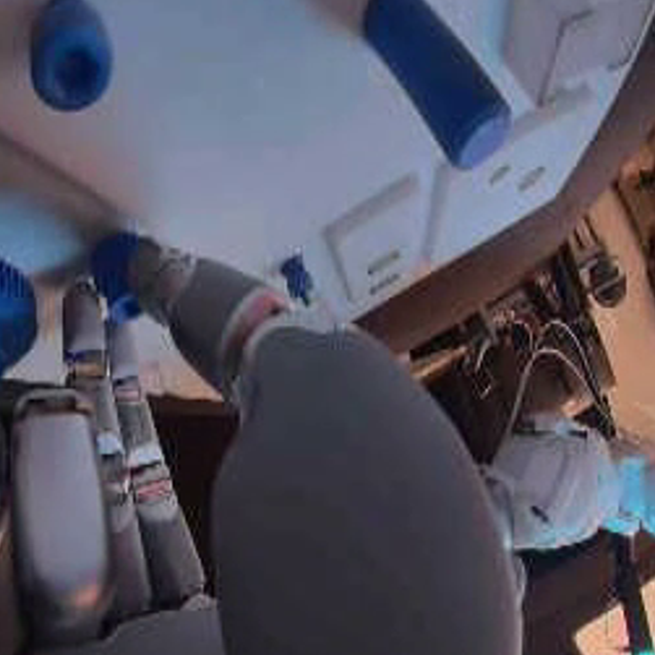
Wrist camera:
What's the range from the camera to the spot at (486, 223)?
Maybe 0.280 meters.
Give the 3D distance separating the spot at (437, 210) and the spot at (24, 97).
I get 0.211 meters.
How far apart, point to point, are the spot at (484, 202) and the spot at (340, 152)?
I get 0.150 meters.
The spot at (340, 152) or the spot at (24, 97), farther from camera?
It's the spot at (340, 152).
Camera distance of the spot at (437, 210)?
Somewhere near 0.219 meters.
